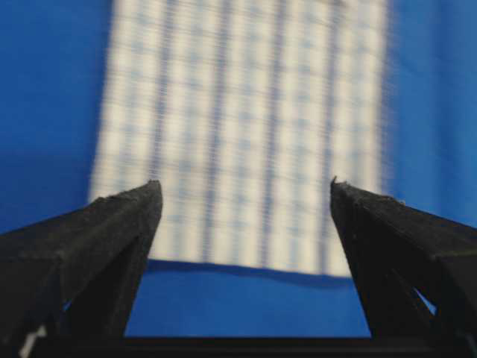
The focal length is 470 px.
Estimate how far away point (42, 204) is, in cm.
22.5
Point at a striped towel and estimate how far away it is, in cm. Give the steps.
Position in the image: (241, 104)
Edge pixels: (99, 137), (383, 137)
Size in the image = 383 - 99 = 284 px
Actual size ≈ 14.2 cm
Depth = focal length · actual size / size in the image = 470 · 14.2 / 284 = 23.5 cm
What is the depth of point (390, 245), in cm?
10.8
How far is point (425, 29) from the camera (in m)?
0.253
